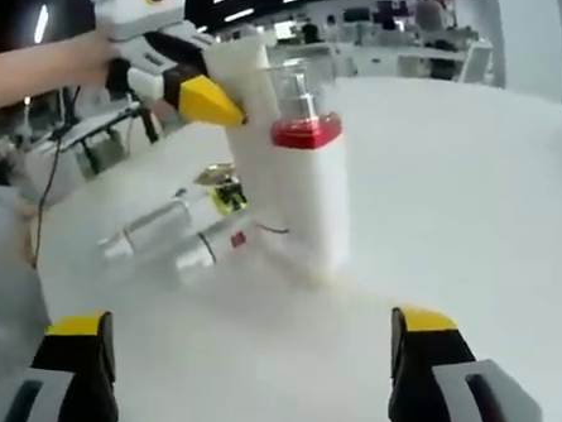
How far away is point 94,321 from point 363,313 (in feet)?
0.571

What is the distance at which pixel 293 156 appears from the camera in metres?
0.153

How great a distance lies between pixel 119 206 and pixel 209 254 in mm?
275

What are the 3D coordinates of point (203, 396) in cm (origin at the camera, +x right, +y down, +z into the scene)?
(-4.8, 12.9, 14.7)

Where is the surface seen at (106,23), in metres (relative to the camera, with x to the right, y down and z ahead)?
(-0.140, -0.155, 0.145)

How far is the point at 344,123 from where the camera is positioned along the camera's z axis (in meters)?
0.534

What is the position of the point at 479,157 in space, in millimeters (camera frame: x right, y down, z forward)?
(310, -76, 326)

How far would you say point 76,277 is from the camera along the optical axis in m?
0.267

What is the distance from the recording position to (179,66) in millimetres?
168

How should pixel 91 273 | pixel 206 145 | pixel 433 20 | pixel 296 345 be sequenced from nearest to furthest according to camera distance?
1. pixel 296 345
2. pixel 91 273
3. pixel 206 145
4. pixel 433 20

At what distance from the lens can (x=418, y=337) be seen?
0.075 metres

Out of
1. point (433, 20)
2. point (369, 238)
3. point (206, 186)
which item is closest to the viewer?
point (369, 238)

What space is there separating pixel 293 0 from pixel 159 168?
5.142 m

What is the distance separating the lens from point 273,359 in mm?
167

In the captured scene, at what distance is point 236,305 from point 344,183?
131mm

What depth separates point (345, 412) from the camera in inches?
4.97

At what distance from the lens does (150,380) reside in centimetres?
15.6

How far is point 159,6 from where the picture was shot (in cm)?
16.1

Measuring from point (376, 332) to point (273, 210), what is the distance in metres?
0.123

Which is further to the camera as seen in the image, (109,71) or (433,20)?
(433,20)

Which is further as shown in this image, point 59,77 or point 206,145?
point 206,145

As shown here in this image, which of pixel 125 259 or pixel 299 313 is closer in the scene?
pixel 299 313

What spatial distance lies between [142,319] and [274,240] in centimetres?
14.4
